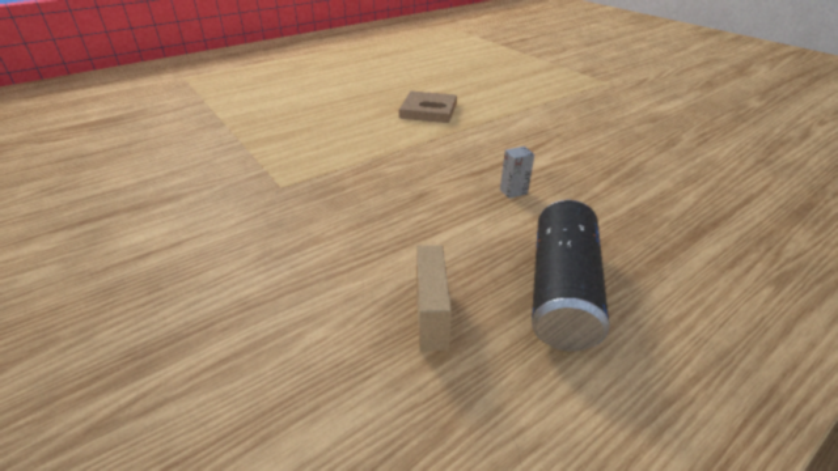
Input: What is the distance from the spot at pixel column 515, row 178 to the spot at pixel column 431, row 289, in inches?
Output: 8.3
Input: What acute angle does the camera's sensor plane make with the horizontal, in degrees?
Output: 52
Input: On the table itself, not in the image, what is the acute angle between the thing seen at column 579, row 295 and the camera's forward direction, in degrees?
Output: 13
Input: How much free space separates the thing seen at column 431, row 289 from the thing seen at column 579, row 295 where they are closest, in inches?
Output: 2.4
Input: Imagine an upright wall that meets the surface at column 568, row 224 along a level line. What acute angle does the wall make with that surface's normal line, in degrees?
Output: 9
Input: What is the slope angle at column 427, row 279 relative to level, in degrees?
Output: 0
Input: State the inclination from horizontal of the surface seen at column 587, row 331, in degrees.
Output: 90
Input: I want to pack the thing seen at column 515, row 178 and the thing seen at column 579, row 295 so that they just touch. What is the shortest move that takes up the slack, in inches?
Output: 2.9
